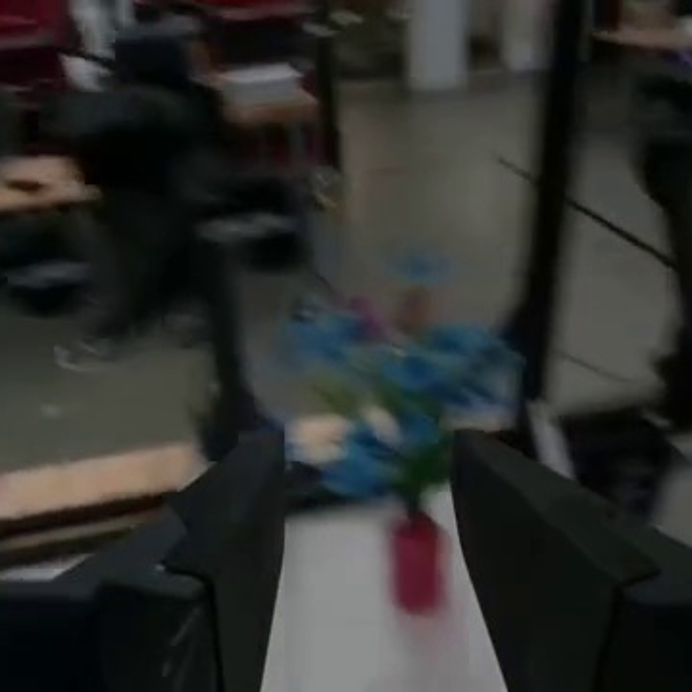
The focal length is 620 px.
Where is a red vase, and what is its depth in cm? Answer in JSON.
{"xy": [416, 531], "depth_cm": 62.8}
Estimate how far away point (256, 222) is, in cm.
36.0
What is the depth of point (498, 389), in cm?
54.5
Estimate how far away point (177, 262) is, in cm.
35.5
